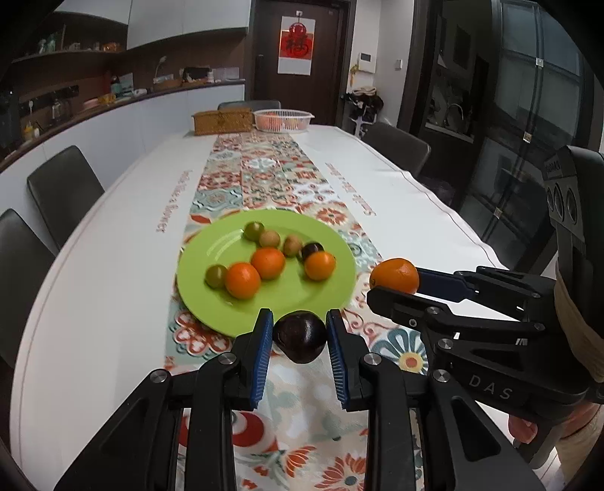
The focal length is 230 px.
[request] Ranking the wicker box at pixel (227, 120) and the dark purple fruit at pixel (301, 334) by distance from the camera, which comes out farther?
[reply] the wicker box
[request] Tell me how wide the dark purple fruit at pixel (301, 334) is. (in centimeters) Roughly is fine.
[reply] Around 3 cm, I'd say.
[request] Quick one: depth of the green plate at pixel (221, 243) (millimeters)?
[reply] 310 mm from the camera.
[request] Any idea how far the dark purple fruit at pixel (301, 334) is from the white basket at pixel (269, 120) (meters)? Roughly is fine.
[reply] Around 0.94 m, point to point.
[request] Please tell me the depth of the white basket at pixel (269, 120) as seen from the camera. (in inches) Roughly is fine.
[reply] It's about 33 in away.
